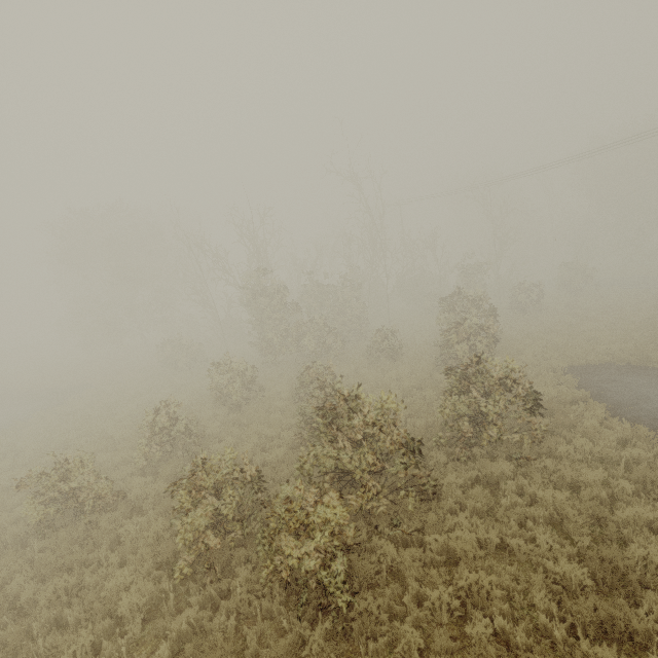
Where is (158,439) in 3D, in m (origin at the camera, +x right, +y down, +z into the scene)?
(-5.91, 3.84, 11.42)

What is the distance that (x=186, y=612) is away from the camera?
19.3ft

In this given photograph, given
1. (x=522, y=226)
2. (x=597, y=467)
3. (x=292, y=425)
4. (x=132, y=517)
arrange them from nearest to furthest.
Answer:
(x=597, y=467) < (x=132, y=517) < (x=292, y=425) < (x=522, y=226)

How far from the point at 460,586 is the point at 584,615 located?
1.73m

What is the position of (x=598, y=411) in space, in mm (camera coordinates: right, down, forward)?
(8088, 2480, 9859)

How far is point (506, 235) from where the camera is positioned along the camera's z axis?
2933cm

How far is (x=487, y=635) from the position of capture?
16.3 ft

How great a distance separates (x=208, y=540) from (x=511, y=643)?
5485 mm

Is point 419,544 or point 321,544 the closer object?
point 321,544

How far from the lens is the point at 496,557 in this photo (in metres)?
6.46

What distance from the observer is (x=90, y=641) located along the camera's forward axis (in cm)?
580

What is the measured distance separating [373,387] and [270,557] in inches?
401

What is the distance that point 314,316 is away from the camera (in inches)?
789

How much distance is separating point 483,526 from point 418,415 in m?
5.44

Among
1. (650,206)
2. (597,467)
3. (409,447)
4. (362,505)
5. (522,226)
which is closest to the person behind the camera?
(362,505)

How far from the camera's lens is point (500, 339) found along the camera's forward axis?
762 inches

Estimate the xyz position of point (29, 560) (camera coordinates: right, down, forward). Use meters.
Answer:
(-7.31, 5.65, 8.02)

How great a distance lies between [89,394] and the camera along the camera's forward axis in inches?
817

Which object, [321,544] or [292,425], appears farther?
[292,425]
